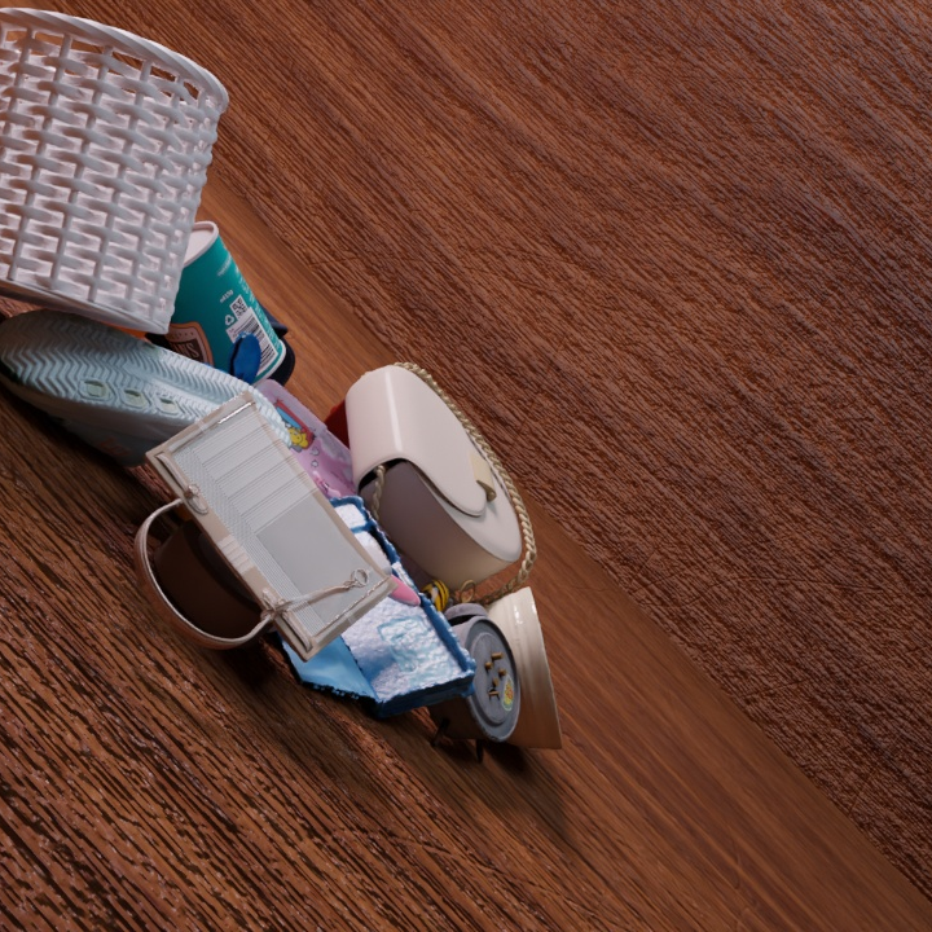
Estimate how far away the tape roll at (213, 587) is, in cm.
81.7
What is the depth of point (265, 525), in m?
0.735
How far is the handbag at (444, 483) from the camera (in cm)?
116.8
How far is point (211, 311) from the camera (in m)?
1.113
